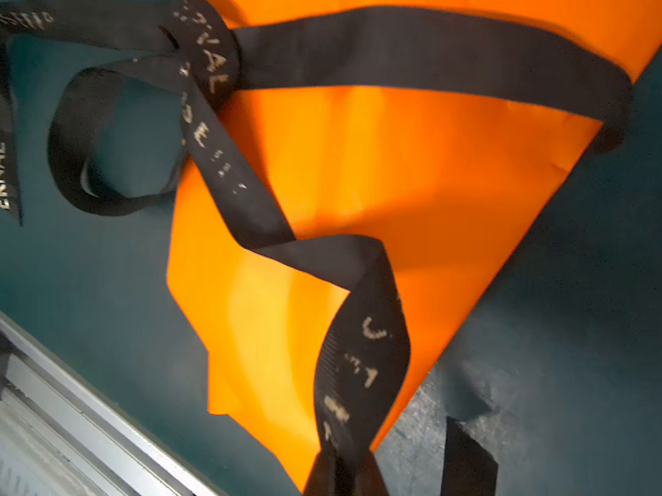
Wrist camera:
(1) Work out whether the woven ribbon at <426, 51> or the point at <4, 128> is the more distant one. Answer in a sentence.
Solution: It would be the point at <4, 128>.
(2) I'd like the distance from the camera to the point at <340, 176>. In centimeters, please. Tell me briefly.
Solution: Looks like 15.2 centimeters.
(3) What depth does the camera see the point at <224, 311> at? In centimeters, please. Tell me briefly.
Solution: Roughly 17.8 centimeters from the viewpoint.
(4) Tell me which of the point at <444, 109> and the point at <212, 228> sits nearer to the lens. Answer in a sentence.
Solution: The nearer one is the point at <444, 109>.
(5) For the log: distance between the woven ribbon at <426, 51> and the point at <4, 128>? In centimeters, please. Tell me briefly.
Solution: Approximately 31.0 centimeters.
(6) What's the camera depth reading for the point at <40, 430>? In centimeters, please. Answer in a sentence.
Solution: It's 29.3 centimeters away.
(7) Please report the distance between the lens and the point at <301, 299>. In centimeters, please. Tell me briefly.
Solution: Depth: 15.9 centimeters.
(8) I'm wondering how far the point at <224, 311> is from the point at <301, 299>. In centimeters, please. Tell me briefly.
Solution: About 4.3 centimeters.
